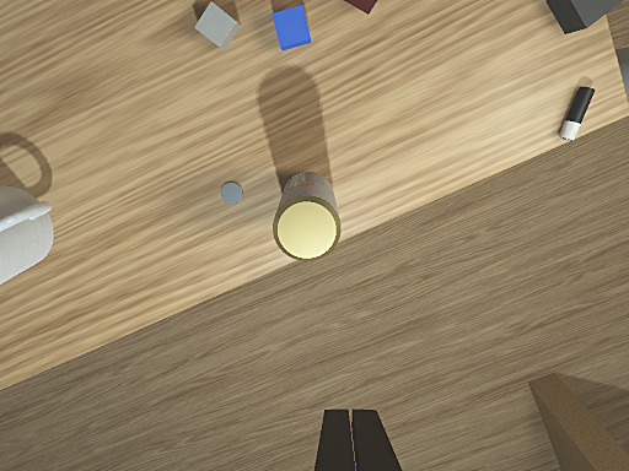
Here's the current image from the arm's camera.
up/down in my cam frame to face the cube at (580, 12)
up
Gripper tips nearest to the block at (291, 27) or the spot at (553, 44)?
the block at (291, 27)
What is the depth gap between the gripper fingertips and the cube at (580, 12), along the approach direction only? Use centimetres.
33.2 centimetres
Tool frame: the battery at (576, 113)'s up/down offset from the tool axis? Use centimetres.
up by 6.9 centimetres
